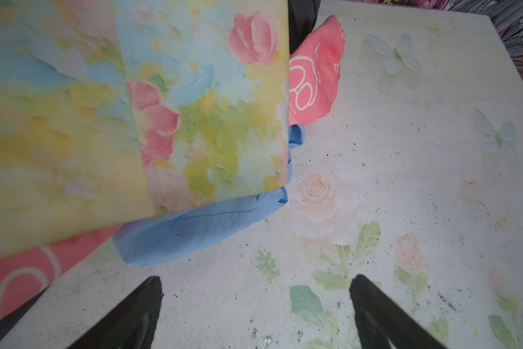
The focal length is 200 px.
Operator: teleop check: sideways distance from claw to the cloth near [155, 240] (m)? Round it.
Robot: Something like 0.08 meters to the left.
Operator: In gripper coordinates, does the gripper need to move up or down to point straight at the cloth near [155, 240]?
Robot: It's down.
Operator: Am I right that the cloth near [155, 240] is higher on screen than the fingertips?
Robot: Yes.
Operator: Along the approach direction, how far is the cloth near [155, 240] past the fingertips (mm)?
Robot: The cloth near [155, 240] is 61 millimeters ahead.
